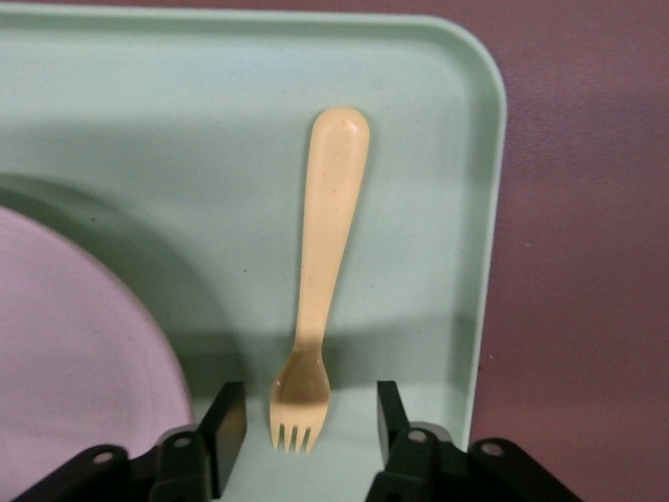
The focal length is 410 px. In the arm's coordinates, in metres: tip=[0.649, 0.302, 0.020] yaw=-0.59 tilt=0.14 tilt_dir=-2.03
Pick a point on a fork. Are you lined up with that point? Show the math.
Fork: at (329, 251)
Where the gripper would land: (311, 389)
Error right in the image ~ 0.009 m
Error up in the image ~ 0.060 m
Image right, in the arm's axes = (cos(yaw), sin(yaw)) = (cos(-0.59), sin(-0.59)) = (0.831, -0.556)
Image up, in the arm's axes = (-sin(yaw), cos(yaw)) = (0.556, 0.831)
Move = error right * image right + error up * image up = 0.009 * (0.831, -0.556) + 0.060 * (0.556, 0.831) = (0.041, 0.045) m
Target = tip + move = (0.649, 0.302) + (0.041, 0.045) = (0.690, 0.347) m
Length of the move = sqrt(0.041**2 + 0.045**2) = 0.061 m
Lined up (within 0.02 m)? 0.061 >= 0.02, so no
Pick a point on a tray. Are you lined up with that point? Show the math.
Tray: at (157, 115)
Where the gripper would land: (311, 389)
Error right in the image ~ -0.054 m
Error up in the image ~ 0.112 m
Image right, in the arm's axes = (cos(yaw), sin(yaw)) = (cos(-0.59), sin(-0.59)) = (0.831, -0.556)
Image up, in the arm's axes = (-sin(yaw), cos(yaw)) = (0.556, 0.831)
Move = error right * image right + error up * image up = -0.054 * (0.831, -0.556) + 0.112 * (0.556, 0.831) = (0.017, 0.123) m
Target = tip + move = (0.649, 0.302) + (0.017, 0.123) = (0.666, 0.425) m
Length of the move = sqrt(0.017**2 + 0.123**2) = 0.124 m
Lined up (within 0.02 m)? 0.124 >= 0.02, so no
